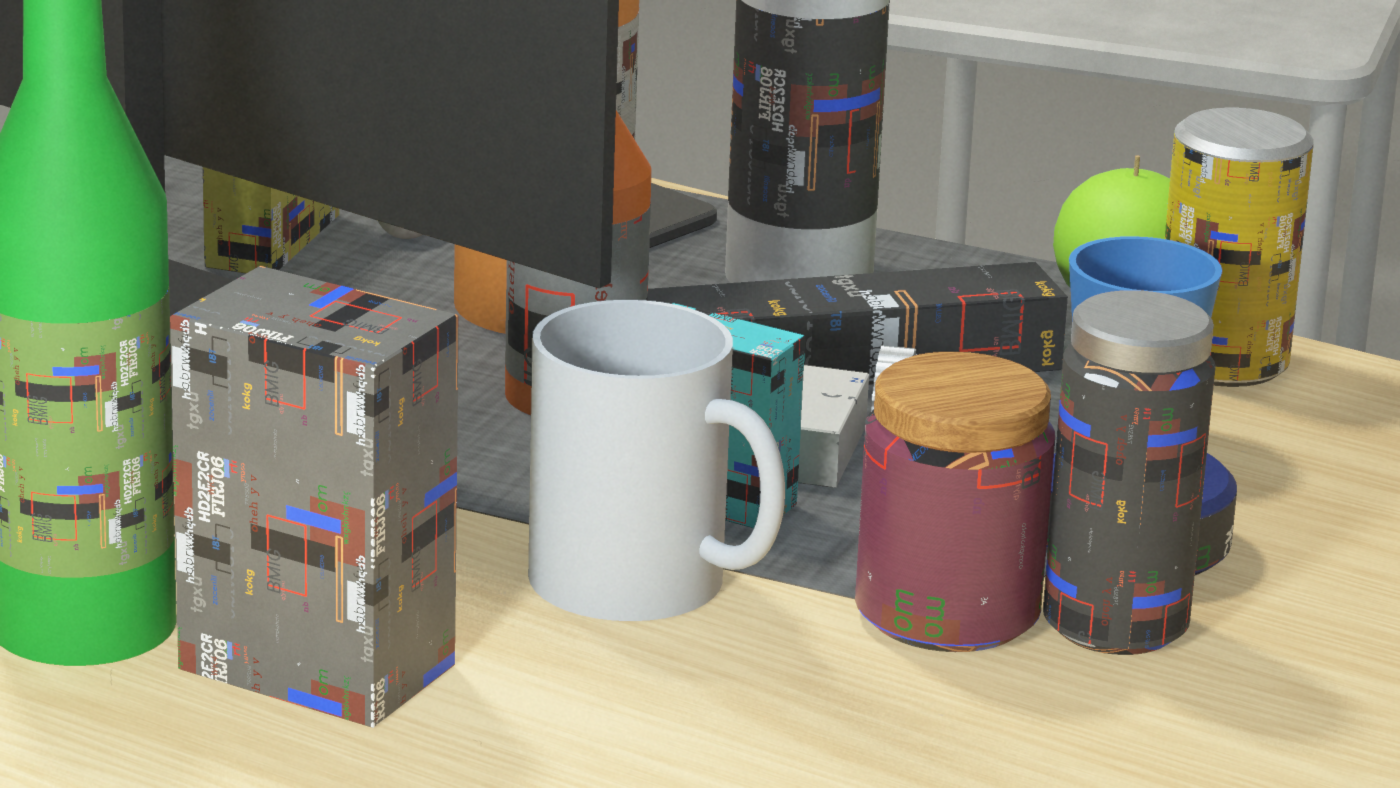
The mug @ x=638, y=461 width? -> 11 cm
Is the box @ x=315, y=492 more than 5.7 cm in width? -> yes
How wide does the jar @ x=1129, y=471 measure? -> 6 cm
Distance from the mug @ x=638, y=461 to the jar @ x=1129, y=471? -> 20 cm
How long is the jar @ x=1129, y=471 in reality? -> 15 cm
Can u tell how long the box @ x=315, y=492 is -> 17 cm
